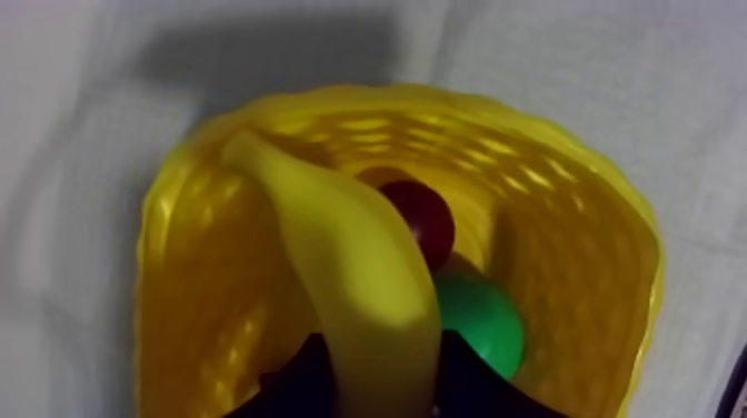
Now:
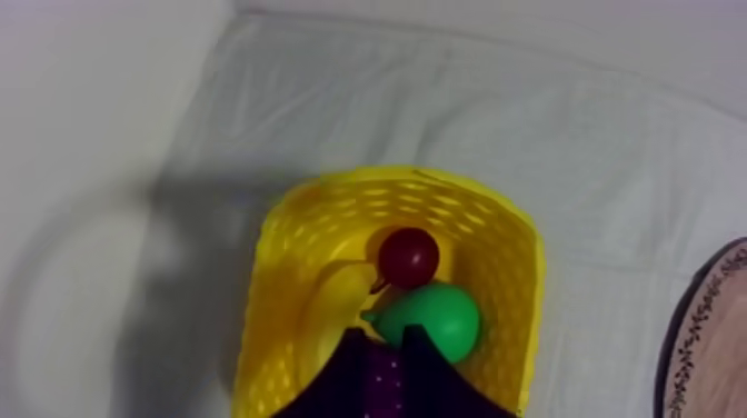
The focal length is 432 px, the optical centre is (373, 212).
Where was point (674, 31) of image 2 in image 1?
out of view
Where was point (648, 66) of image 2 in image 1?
out of view
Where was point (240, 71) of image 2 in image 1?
out of view
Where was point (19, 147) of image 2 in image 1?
out of view
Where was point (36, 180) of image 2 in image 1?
out of view
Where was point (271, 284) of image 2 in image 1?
[187, 287]
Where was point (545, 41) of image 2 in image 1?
out of view
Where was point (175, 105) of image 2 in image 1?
out of view
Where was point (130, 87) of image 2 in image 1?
out of view
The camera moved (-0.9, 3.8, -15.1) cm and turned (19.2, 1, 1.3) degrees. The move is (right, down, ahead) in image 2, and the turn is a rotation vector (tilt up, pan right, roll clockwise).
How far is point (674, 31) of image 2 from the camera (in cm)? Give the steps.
Match in image 1: out of view, so can't triangulate
Depth by eye ≈ 34.6 cm
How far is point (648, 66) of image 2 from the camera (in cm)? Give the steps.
Match in image 1: out of view, so can't triangulate
Depth by eye ≈ 40.8 cm
